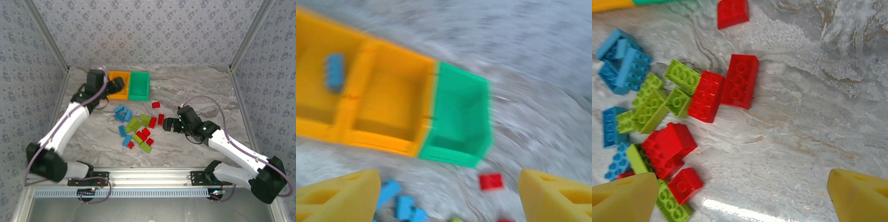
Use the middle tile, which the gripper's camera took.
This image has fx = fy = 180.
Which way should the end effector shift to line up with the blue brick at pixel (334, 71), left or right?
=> My answer: left.
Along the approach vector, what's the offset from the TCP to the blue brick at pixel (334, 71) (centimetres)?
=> 23.4 centimetres in the pointing direction.
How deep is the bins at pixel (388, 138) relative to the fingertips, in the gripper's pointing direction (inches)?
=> 6.8 inches in the pointing direction.
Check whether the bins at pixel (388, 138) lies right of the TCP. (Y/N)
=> N.
